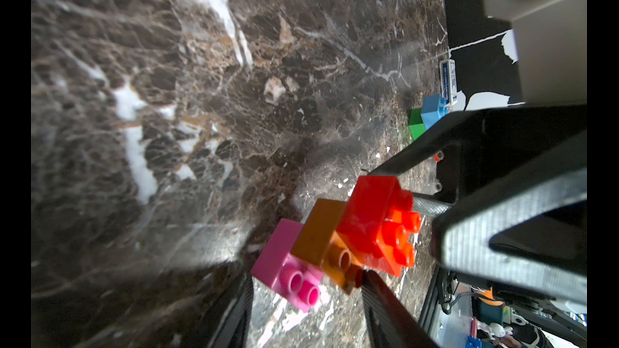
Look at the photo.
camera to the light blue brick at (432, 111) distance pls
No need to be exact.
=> Approximately 248 mm
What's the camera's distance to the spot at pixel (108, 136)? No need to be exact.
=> Approximately 65 mm
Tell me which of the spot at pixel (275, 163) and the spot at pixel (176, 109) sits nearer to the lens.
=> The spot at pixel (176, 109)
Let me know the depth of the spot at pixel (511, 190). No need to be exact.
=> Approximately 61 mm
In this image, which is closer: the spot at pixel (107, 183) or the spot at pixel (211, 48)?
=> The spot at pixel (107, 183)
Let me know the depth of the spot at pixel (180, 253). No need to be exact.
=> Approximately 79 mm
